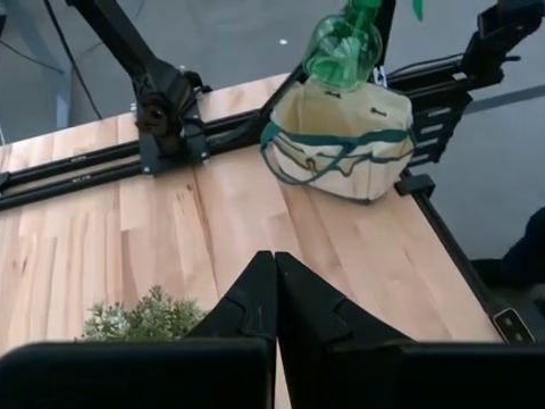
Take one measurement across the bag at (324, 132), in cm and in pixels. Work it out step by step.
Physical size ≈ 20.4 cm
Edges: (270, 119), (411, 153)
Size in pixels = sqrt((411 - 270)^2 + (153 - 119)^2) = 145 px
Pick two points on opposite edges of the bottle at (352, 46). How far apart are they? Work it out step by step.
Physical size ≈ 8.9 cm
Edges: (309, 46), (383, 46)
Size in pixels = 383 - 309 = 74 px
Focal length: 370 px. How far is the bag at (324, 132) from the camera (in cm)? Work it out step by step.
Depth = focal length * physical size / size in pixels = 370 * 20.4 / 145 = 52.1 cm
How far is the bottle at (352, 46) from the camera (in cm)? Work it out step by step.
Depth = focal length * physical size / size in pixels = 370 * 8.9 / 74 = 44.5 cm
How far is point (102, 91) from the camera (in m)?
2.282
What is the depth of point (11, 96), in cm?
238.5
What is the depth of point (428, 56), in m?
2.121
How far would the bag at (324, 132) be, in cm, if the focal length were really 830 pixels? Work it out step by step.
Depth = focal length * physical size / size in pixels = 830 * 20.4 / 145 = 116.8 cm
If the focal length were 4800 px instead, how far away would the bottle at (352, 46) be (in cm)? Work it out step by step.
Depth = focal length * physical size / size in pixels = 4800 * 8.9 / 74 = 577.3 cm
